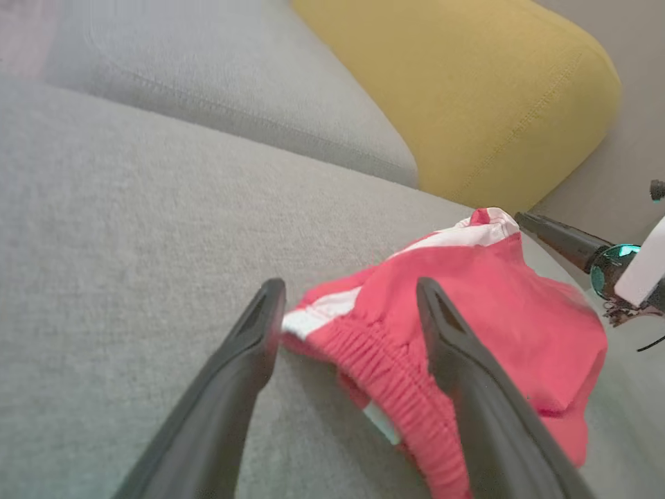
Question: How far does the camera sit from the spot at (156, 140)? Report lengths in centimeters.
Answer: That's 23.1 cm.

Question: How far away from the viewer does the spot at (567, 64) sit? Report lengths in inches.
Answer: The depth is 21.6 in.

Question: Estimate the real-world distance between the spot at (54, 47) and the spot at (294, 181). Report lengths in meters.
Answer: About 0.285 m, straight-line.

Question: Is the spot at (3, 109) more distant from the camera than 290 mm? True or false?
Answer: false

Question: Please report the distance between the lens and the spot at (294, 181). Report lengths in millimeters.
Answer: Looks like 289 mm.

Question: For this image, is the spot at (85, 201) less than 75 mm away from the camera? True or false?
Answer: false

